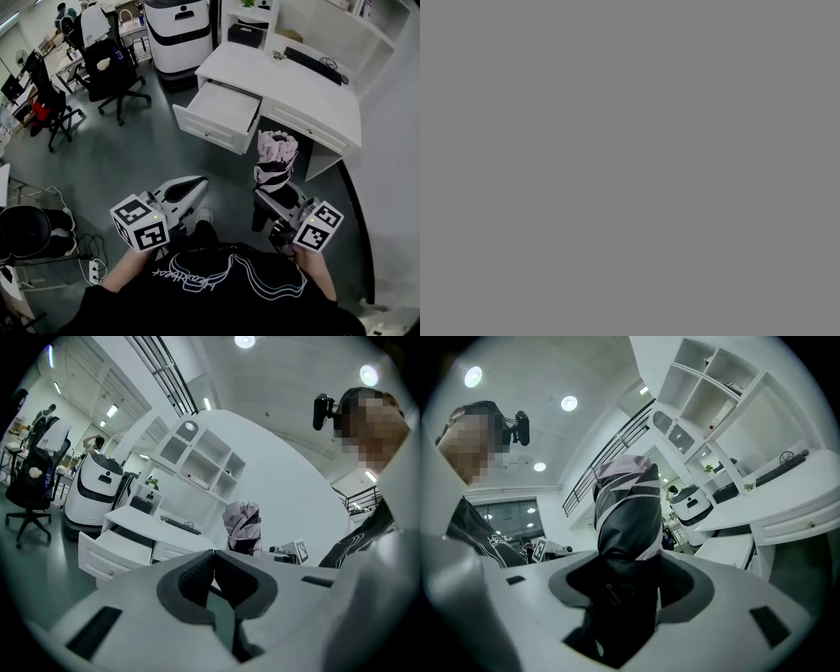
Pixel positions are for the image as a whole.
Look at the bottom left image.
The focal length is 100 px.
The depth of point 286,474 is 127.7 cm.
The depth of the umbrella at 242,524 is 19.5 cm.
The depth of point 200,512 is 153.2 cm.
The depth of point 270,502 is 121.8 cm.
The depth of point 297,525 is 104.6 cm.
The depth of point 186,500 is 163.0 cm.
